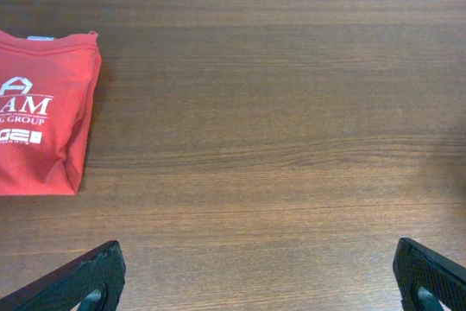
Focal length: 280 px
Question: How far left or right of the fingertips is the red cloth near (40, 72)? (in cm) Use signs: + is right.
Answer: -30.2

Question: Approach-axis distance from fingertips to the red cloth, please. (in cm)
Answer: 31.8

